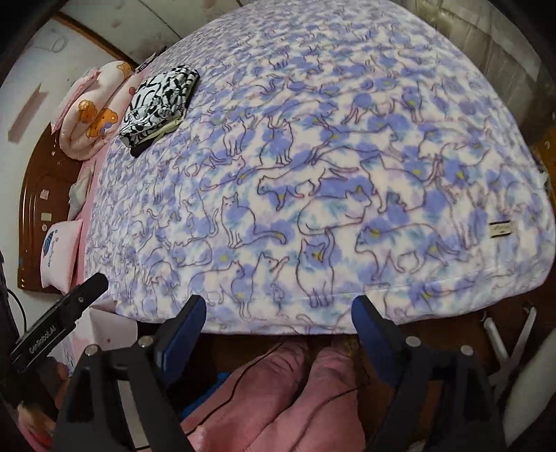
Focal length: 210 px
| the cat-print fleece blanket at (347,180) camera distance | 0.31 m |
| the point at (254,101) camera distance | 0.42 m |
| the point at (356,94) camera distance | 0.32 m |
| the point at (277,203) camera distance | 0.35 m |
